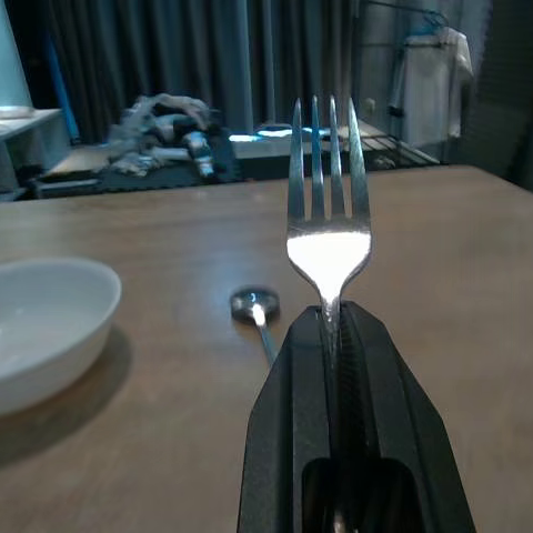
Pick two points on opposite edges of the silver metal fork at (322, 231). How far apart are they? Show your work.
Physical size ~ 2.3 cm
Edges: (288, 231), (370, 231)
Apparent size = 370 - 288 = 82 px
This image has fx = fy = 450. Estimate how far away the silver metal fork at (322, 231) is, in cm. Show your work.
Distance from the camera = focal length * physical size / apparent size = 450 * 2.3 / 82 = 12.6 cm
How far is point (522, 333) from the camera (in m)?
0.31
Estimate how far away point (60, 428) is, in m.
0.25
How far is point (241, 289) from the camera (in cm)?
38.1
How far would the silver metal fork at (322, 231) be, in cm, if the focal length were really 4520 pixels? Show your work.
Distance from the camera = focal length * physical size / apparent size = 4520 * 2.3 / 82 = 126.8 cm
